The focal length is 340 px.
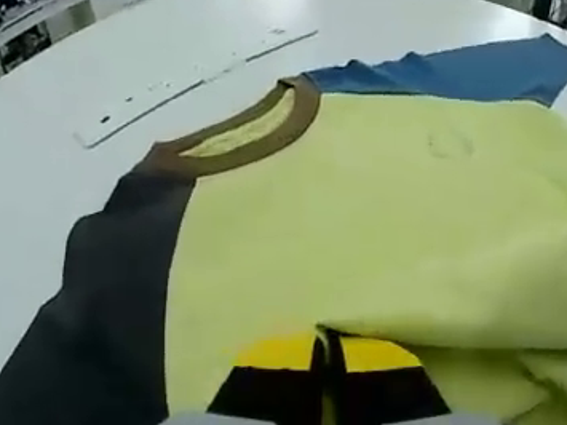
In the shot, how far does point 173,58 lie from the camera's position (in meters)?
0.36

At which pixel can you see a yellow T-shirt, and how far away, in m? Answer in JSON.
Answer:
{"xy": [436, 214], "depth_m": 0.165}

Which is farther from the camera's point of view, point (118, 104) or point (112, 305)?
point (118, 104)

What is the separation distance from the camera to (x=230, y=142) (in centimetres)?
21.9

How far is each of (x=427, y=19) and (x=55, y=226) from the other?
19.72 inches

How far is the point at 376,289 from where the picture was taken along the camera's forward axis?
13.8 centimetres

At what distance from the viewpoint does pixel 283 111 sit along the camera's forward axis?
23.9cm

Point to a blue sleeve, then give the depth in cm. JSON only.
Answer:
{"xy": [467, 72], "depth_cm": 27.2}

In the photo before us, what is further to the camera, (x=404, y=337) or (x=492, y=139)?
(x=492, y=139)

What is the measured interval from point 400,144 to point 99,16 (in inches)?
85.25

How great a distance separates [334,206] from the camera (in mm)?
176

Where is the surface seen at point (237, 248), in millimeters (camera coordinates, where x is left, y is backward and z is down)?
(23, -165, 18)

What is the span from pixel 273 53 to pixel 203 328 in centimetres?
29.2

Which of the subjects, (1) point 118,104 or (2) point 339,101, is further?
(1) point 118,104

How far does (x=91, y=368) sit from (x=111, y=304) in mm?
34

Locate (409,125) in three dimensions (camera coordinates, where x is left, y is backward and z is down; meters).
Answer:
(-0.087, -0.217, -0.060)

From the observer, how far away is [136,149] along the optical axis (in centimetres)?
24.1

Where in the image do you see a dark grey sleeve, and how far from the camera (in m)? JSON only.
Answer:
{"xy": [85, 360], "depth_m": 0.130}

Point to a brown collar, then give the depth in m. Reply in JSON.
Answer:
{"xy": [261, 136], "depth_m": 0.221}

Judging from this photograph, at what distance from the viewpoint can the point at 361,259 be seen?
0.15 m

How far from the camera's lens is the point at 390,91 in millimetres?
247
